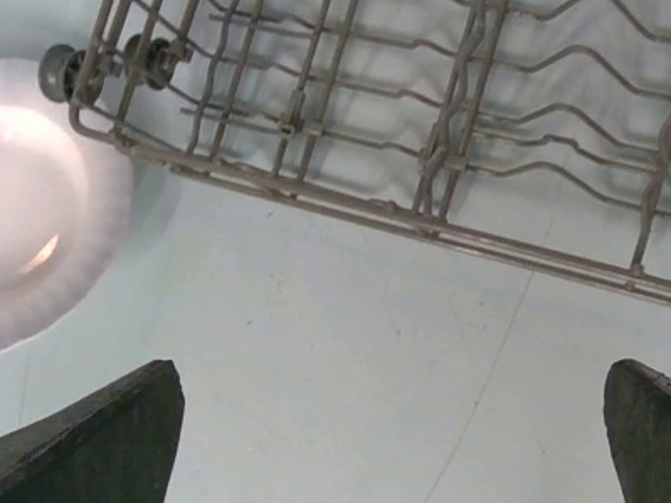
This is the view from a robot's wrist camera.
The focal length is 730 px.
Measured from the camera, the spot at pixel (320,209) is 0.406 m away.
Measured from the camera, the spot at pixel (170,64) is 0.422 m away.
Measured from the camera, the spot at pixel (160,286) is 0.441 m away.
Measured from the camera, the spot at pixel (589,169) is 0.365 m away.
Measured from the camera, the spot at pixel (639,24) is 0.363 m away.
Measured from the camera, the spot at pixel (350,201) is 0.389 m away.
